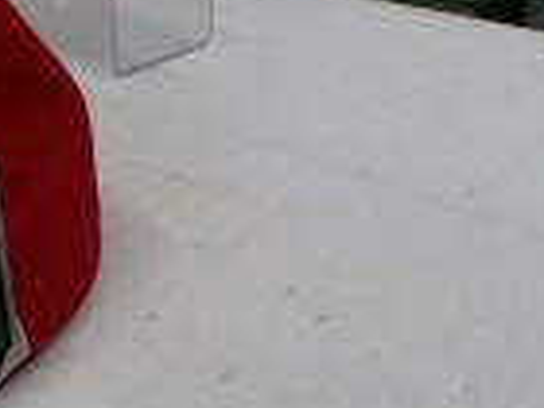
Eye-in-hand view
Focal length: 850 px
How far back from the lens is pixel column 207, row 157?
310 millimeters
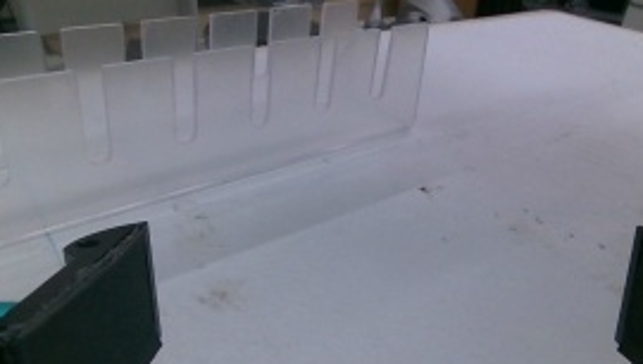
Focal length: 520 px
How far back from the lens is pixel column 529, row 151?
318 millimeters
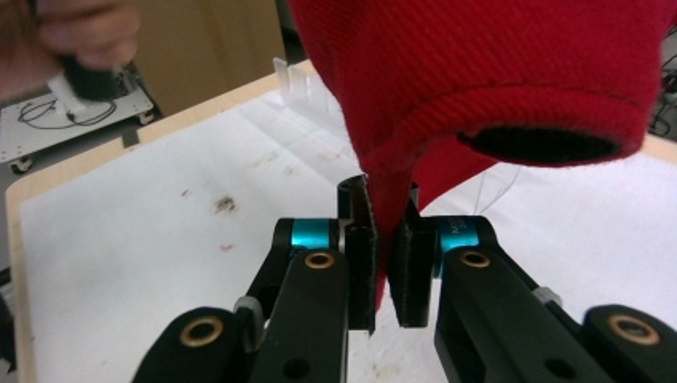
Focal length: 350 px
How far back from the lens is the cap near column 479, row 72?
55 millimeters
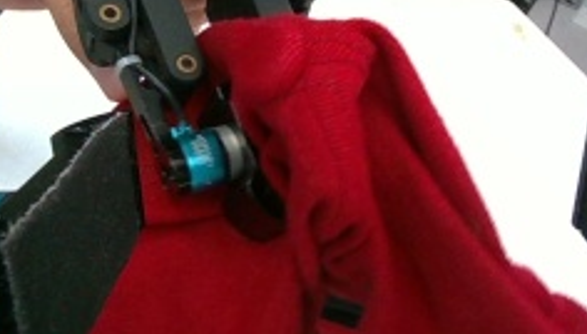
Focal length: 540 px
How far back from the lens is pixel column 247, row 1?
155 millimeters
